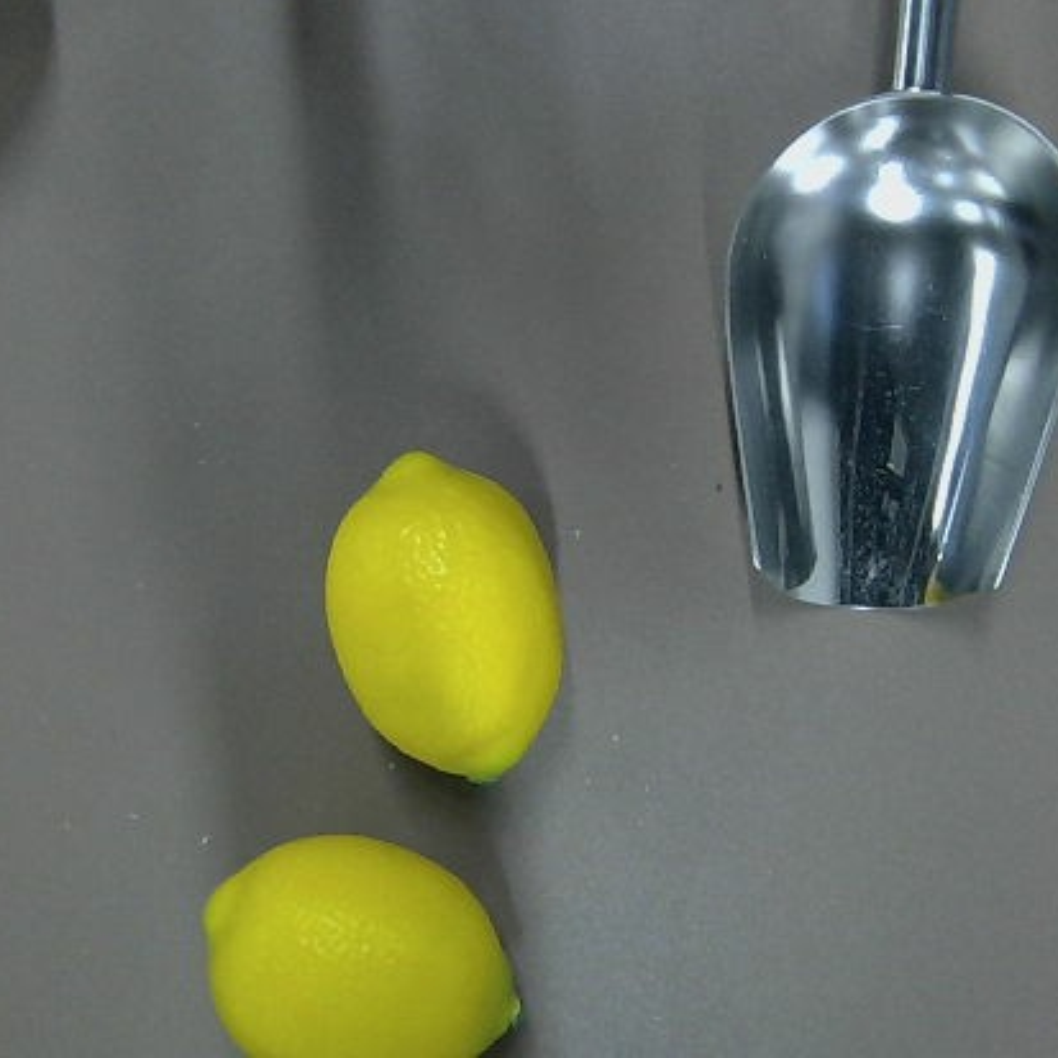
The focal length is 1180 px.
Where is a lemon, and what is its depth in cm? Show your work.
Location: (441, 603)
Opposite edges: (392, 743), (499, 485)
Apparent size = sqrt((499 - 392)**2 + (743 - 485)**2) = 279 px
Actual size ~ 7.6 cm
Distance = focal length * actual size / apparent size = 1180 * 7.6 / 279 = 32.1 cm
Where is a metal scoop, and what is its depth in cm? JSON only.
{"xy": [915, 244], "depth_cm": 31.8}
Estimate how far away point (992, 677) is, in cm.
35.9
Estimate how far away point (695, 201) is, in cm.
36.5
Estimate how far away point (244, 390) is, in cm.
37.7
